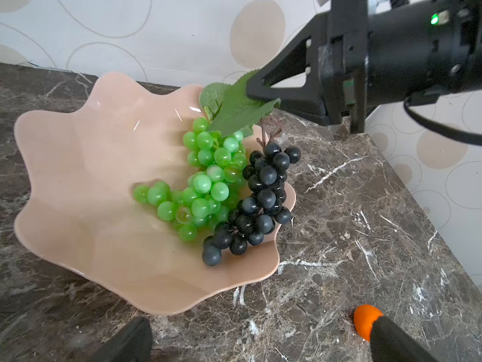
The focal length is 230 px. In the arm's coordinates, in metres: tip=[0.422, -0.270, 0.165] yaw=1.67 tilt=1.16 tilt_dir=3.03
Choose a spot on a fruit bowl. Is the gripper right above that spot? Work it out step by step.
Fruit bowl: pixel (104, 147)
Going straight down, the gripper lands at: (185, 361)
Error right in the picture ≈ -0.123 m
Error up in the picture ≈ 0.171 m
Picture right, in the arm's axes = (cos(yaw), sin(yaw)) = (cos(1.67), sin(1.67)) = (-0.099, 0.995)
Picture up, in the arm's axes = (-sin(yaw), cos(yaw)) = (-0.995, -0.099)
Move = error right × picture right + error up × picture up = -0.123 × (-0.099, 0.995) + 0.171 × (-0.995, -0.099) = (-0.158, -0.139) m
Goal = tip + move = (0.422, -0.270) + (-0.158, -0.139) = (0.264, -0.409) m
Distance to move = √((-0.158)² + (-0.139)²) = 0.210 m
Lined up (within 0.02 m)? 0.210 ≥ 0.02, so no
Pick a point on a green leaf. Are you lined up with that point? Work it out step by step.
Green leaf: pixel (212, 94)
Going straight down, the gripper lands at: (185, 361)
Error right in the picture ≈ -0.033 m (as if seen from straight overhead; perspective puts the point's pixel right of the landing spot)
Error up in the picture ≈ 0.231 m
Picture right, in the arm's axes = (cos(yaw), sin(yaw)) = (cos(1.67), sin(1.67)) = (-0.099, 0.995)
Picture up, in the arm's axes = (-sin(yaw), cos(yaw)) = (-0.995, -0.099)
Move = error right × picture right + error up × picture up = -0.033 × (-0.099, 0.995) + 0.231 × (-0.995, -0.099) = (-0.227, -0.056) m
Goal = tip + move = (0.422, -0.270) + (-0.227, -0.056) = (0.195, -0.326) m
Distance to move = √((-0.227)² + (-0.056)²) = 0.234 m
Lined up (within 0.02 m)? 0.234 ≥ 0.02, so no
